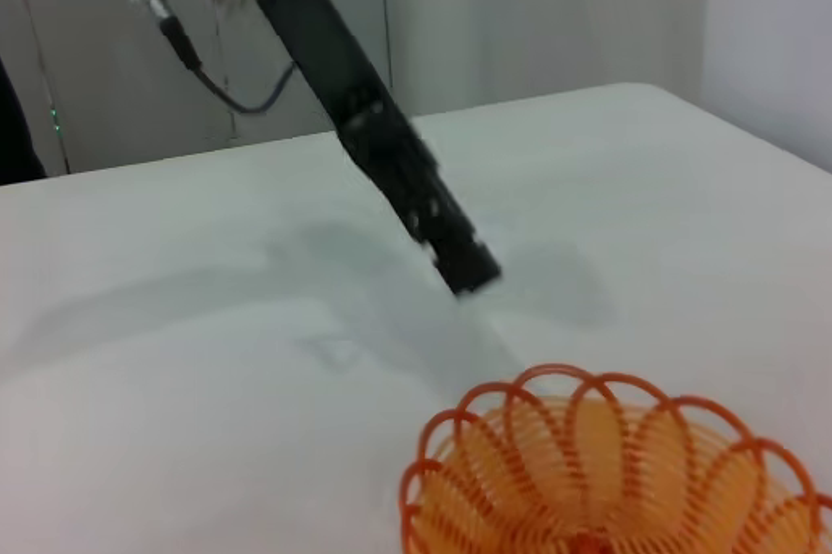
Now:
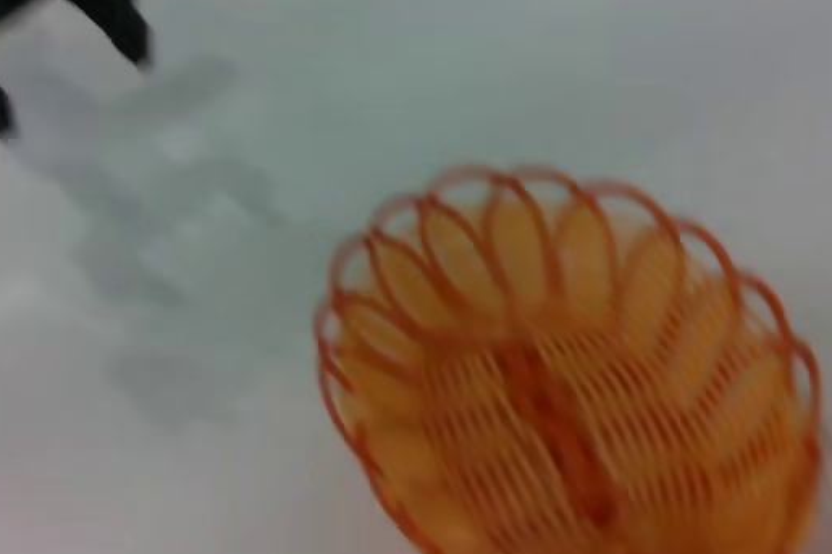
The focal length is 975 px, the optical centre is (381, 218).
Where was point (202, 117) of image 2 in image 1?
[306, 282]
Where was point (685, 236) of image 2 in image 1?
[768, 455]
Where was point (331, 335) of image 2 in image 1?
[413, 498]
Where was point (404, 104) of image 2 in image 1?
[497, 296]
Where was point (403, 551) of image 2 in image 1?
out of view
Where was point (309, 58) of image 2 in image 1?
[409, 244]
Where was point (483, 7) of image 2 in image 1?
[577, 220]
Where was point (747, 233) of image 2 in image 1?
[829, 462]
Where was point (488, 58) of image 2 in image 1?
[580, 266]
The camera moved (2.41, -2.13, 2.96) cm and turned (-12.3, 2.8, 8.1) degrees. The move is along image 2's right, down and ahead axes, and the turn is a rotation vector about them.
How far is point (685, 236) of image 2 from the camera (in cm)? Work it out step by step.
In image 1: (768, 455)
Lens distortion: small
Without the rotation = (768, 455) rotated by (12.3, -2.8, -8.1) degrees = (720, 189)
Shift in y = 189 − 236 = -47 px
Pixels from centre = 189 − 218 = -29 px
Depth = (focal length × move down − pixels from centre × move ahead) / shift = (975 × (-2.13) − (-29) × 2.96) / (-47) = (-2076.75 − (-85.84)) / (-47) = -1990.91 / (-47) = 42.4 cm
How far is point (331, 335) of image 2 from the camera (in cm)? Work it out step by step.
In image 1: (413, 498)
Lens distortion: small
Without the rotation = (413, 498) rotated by (12.3, -2.8, -8.1) degrees = (388, 278)
Shift in x = 388 − 331 = 57 px
Pixels from centre = 388 − 381 = 7 px
Depth = (focal length × move right − pixels from centre × move ahead) / shift = (975 × 2.41 − 7 × 2.96) / 57 = (2349.75 − 20.72) / 57 = 2329.03 / 57 = 40.9 cm
